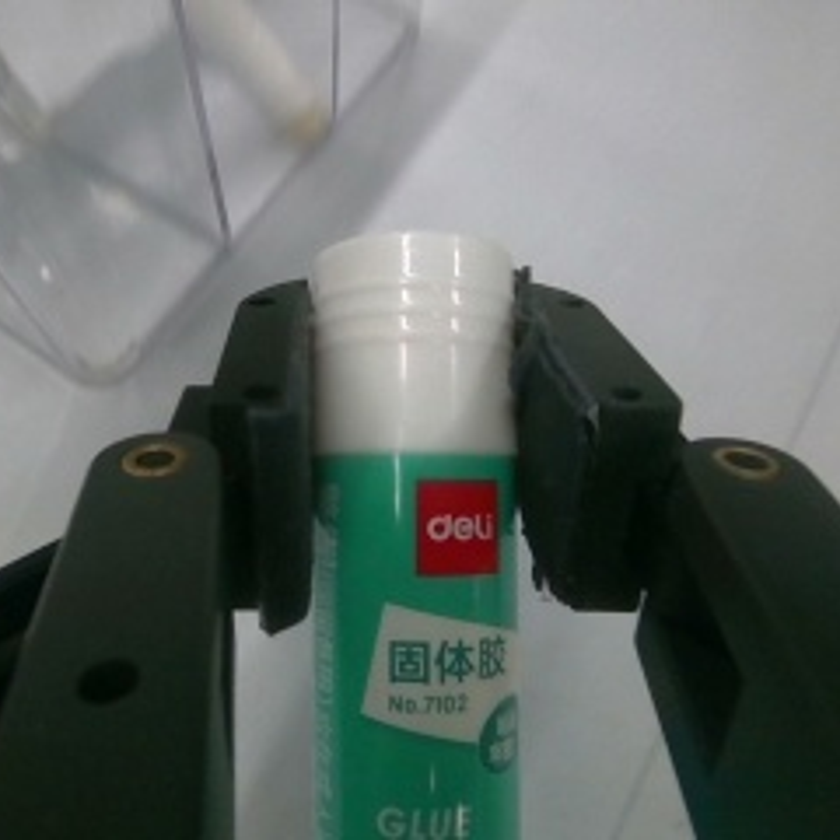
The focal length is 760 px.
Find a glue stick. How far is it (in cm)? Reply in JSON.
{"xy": [411, 288], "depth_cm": 8.4}
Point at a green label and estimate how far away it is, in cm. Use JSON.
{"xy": [414, 533], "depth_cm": 7.7}
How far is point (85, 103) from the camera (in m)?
0.106
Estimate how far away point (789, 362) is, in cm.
16.3
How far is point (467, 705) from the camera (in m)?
0.075
